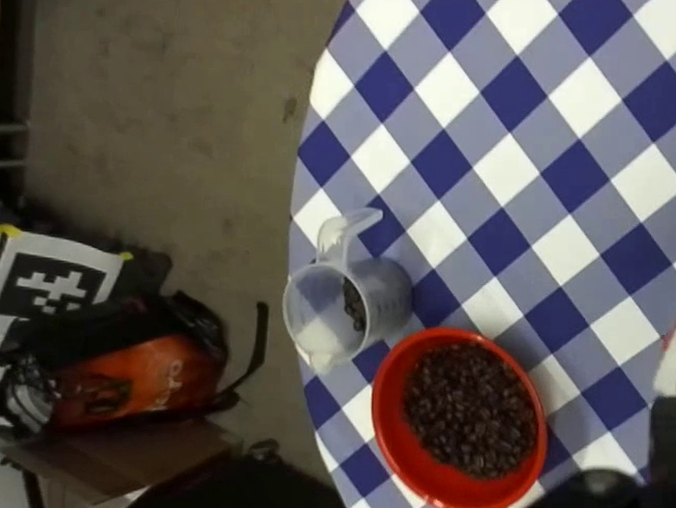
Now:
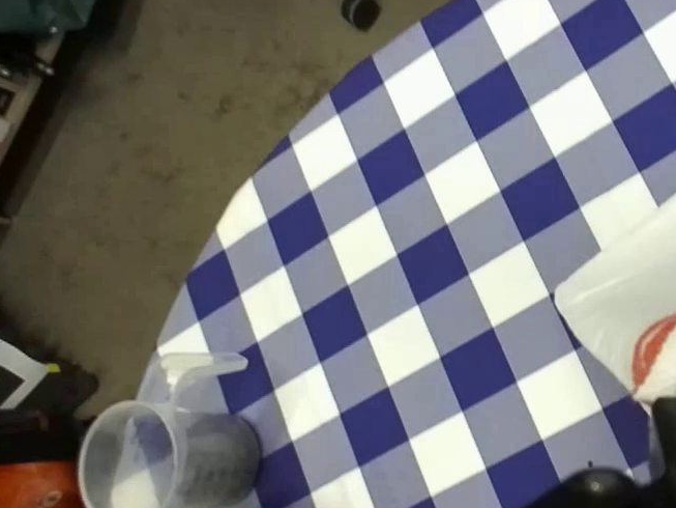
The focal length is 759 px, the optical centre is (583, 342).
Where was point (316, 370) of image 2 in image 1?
[437, 207]
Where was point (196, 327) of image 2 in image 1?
[320, 192]
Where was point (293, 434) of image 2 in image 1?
[433, 263]
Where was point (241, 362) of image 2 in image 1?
[377, 214]
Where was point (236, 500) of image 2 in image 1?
[403, 323]
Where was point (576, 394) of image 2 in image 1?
[663, 182]
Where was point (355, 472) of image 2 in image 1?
[493, 280]
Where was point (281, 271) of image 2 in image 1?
[380, 128]
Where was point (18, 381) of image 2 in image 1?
[100, 274]
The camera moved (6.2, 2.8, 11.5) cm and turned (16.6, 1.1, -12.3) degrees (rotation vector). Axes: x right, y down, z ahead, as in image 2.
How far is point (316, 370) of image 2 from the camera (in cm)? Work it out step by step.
Same point in image 1: (437, 207)
Lens distortion: small
Corrected for the turn = (437, 207) rotated by (-16.6, -1.1, 12.3) degrees = (432, 398)
Disparity in x = 432 - 316 = 116 px
Pixels from centre = 432 - 583 = -151 px
Depth = (focal length * move right - pixels from centre * move ahead) / disparity = (759 * 6.2 - (-151) * 11.5) / 116 = (4705.8 - (-1736.5)) / 116 = 6442.3 / 116 = 55.5 cm
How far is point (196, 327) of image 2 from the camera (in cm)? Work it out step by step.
Same point in image 1: (320, 192)
Lens distortion: small
Corrected for the turn = (320, 192) rotated by (-16.6, -1.1, 12.3) degrees = (324, 359)
Disparity in x = 324 - 196 = 128 px
Pixels from centre = 324 - 583 = -259 px
Depth = (focal length * move right - pixels from centre * move ahead) / disparity = (759 * 6.2 - (-259) * 11.5) / 128 = (4705.8 - (-2978.5)) / 128 = 7684.3 / 128 = 60.0 cm
